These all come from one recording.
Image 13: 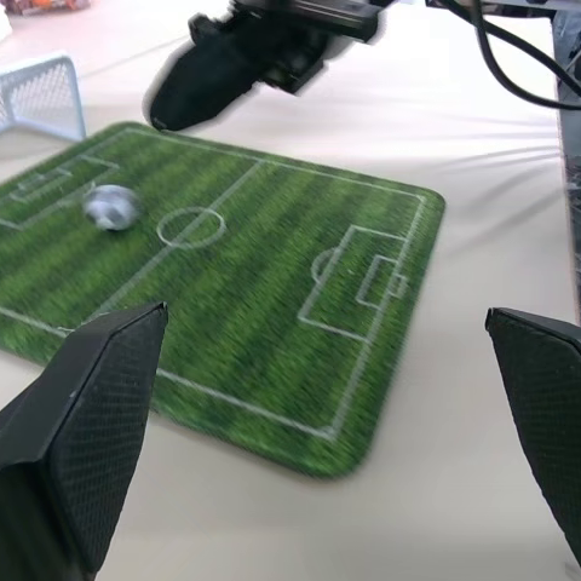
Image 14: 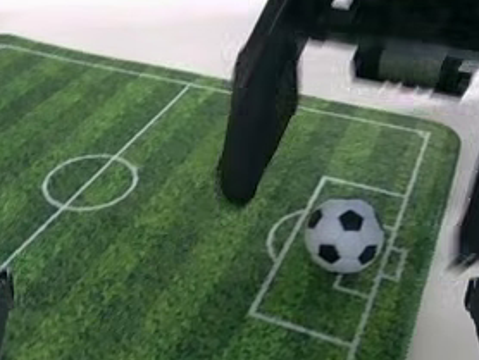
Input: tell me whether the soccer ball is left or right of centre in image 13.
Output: Left.
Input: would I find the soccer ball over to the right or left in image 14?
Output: Right.
